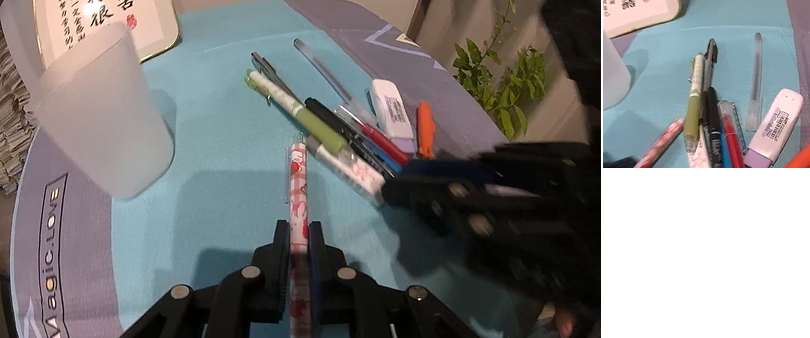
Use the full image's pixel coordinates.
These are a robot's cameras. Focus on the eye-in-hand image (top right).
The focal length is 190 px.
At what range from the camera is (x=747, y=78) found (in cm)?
20.0

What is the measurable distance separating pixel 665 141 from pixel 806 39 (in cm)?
22.5

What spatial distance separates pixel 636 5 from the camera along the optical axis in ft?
1.061

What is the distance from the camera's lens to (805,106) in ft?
0.536

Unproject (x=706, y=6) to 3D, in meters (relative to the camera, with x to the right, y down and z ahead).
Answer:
(0.001, -0.156, 0.355)

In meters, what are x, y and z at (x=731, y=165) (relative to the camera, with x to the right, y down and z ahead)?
(0.018, 0.057, 0.125)

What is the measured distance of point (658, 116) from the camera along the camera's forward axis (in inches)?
7.35

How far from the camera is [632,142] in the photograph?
0.558ft

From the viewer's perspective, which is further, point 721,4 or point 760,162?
point 721,4

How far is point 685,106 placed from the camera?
0.189 metres

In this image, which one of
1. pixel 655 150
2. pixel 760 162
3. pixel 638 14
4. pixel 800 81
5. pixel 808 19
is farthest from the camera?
pixel 638 14

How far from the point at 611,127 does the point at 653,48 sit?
140 millimetres

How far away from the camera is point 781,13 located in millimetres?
296

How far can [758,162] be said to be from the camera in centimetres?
12.7

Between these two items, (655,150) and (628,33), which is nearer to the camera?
(655,150)

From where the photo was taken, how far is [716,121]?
15.0 cm

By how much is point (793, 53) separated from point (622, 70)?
0.681 feet

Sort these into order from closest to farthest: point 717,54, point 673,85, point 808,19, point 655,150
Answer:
point 655,150 < point 673,85 < point 717,54 < point 808,19

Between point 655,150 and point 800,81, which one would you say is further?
point 800,81

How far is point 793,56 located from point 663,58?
16.7cm

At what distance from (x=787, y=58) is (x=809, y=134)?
102mm

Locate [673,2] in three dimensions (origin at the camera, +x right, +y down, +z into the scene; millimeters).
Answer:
(-57, -151, 319)

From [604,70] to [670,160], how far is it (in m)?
0.120
